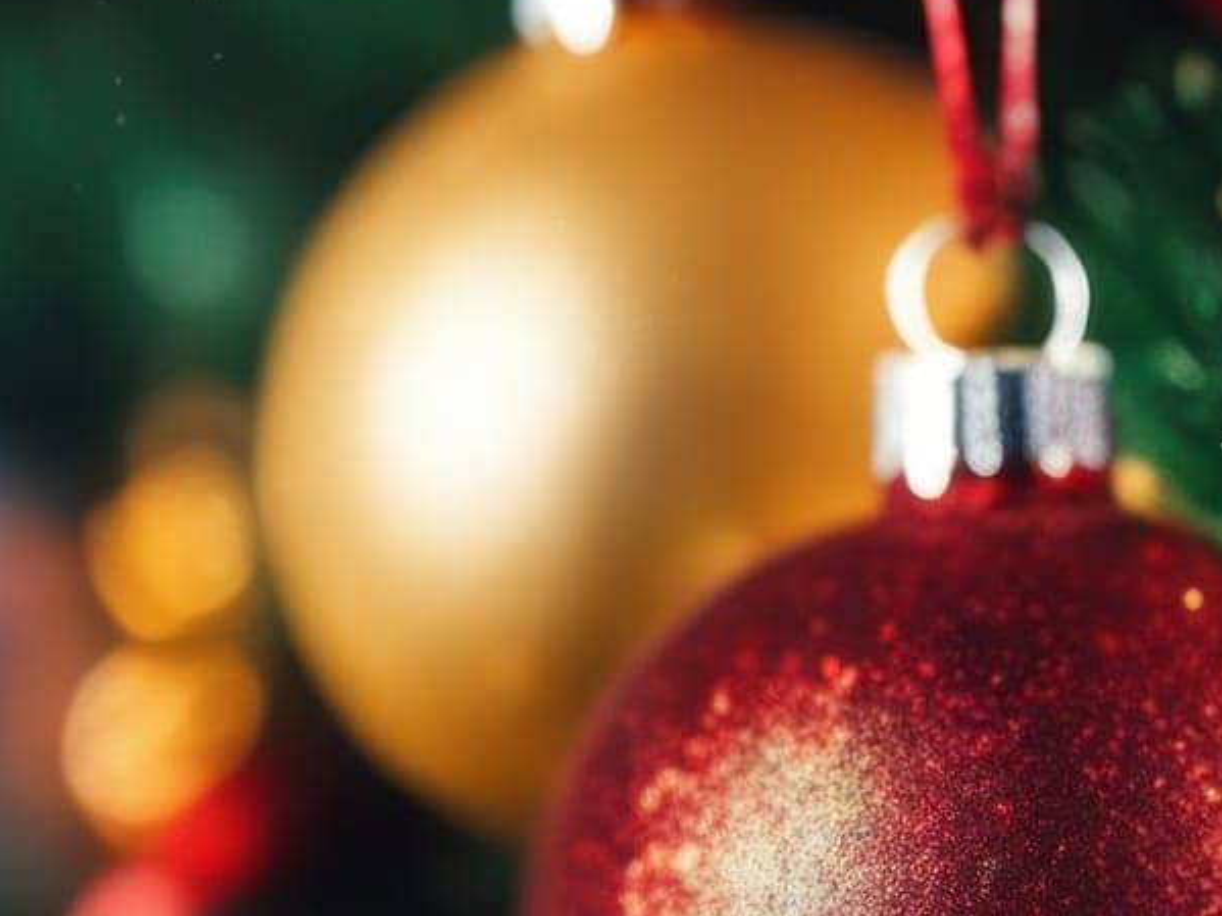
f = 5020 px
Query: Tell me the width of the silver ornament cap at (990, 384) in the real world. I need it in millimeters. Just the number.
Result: 16
